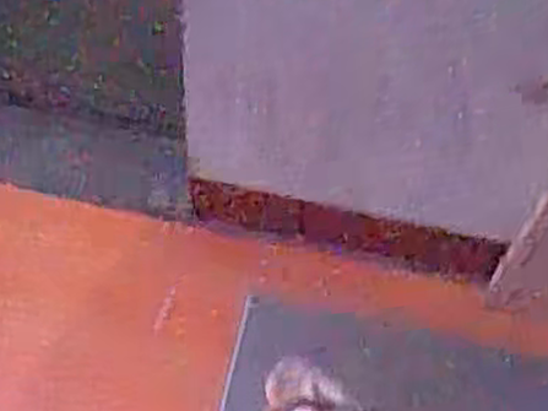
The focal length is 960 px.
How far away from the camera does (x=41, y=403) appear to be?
3.177ft

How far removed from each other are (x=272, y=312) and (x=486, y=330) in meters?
0.213

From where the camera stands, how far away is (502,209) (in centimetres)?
91.7

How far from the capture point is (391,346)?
94.1 cm

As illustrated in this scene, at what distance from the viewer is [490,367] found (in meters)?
0.937

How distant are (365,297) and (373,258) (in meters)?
0.042

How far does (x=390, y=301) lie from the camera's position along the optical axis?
36.76 inches

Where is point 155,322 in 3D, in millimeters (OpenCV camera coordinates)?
(-120, 118, 964)

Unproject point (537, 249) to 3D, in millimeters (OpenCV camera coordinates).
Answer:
(253, 43, 918)

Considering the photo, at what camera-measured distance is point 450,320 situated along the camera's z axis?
94.6cm

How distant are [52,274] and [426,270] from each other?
14.81 inches

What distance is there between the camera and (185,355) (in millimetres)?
958

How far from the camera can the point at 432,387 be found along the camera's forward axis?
93.8 cm

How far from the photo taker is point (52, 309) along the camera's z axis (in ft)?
3.202

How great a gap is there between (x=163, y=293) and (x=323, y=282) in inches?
6.38

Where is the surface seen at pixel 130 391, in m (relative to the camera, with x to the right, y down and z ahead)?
(-0.146, 0.190, 0.963)

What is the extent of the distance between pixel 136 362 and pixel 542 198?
42.8cm
